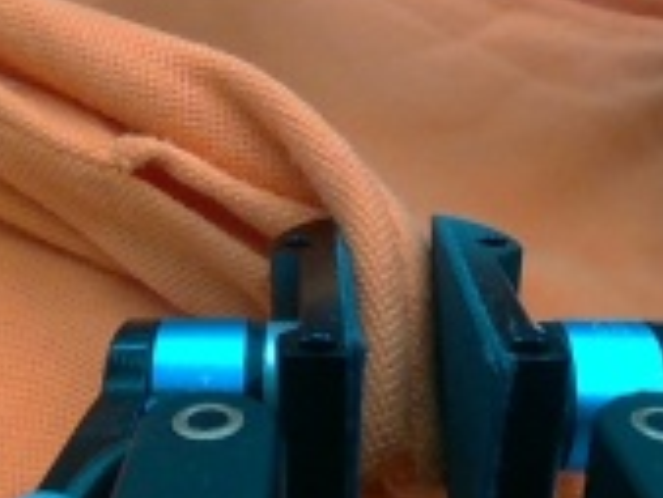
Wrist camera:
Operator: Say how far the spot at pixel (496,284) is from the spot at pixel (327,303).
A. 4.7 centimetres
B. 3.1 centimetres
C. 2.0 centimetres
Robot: C
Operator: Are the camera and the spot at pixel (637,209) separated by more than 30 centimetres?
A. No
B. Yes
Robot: A
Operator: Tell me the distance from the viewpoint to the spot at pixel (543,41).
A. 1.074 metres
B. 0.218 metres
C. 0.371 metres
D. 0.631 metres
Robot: B
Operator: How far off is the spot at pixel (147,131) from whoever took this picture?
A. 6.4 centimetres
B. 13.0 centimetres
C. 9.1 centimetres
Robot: B
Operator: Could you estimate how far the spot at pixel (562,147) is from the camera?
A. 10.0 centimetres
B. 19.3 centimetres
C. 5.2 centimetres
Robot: B
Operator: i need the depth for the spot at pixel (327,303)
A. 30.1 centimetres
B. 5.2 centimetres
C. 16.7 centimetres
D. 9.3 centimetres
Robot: D
